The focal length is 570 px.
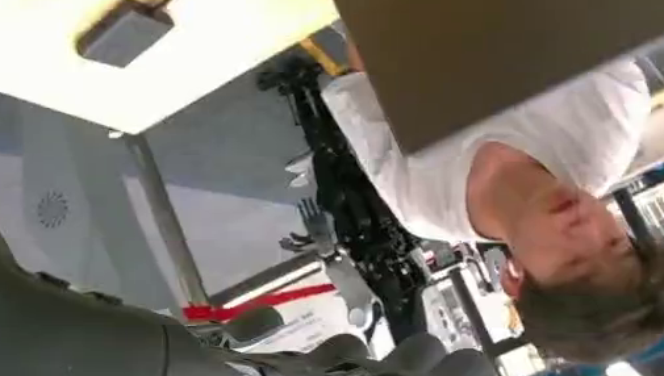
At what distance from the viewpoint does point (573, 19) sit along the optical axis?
0.252 metres

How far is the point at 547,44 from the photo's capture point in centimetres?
25.4

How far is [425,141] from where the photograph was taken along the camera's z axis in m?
0.265

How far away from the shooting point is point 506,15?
0.263 m

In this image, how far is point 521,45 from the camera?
25.9 centimetres

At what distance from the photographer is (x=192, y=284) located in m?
1.520

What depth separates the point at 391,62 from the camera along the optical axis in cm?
28.0

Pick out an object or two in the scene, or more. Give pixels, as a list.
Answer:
- sensor [124, 30]
